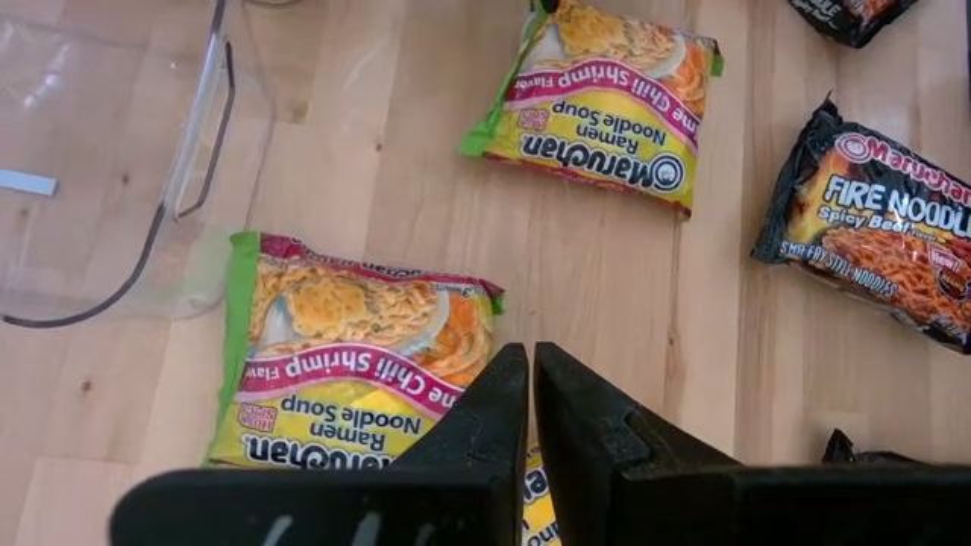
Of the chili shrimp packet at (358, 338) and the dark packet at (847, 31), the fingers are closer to the chili shrimp packet.
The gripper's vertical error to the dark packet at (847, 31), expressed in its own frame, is 9.9 centimetres up.
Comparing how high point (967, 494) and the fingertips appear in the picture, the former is lower.
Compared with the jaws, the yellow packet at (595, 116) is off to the right.
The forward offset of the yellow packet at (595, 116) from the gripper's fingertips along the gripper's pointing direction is 18.9 centimetres.
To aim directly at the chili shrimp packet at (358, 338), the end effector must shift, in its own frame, down.
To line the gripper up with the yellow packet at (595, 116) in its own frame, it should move 4.8 centimetres to the right and 4.6 centimetres up.
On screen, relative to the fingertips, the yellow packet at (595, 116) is higher.
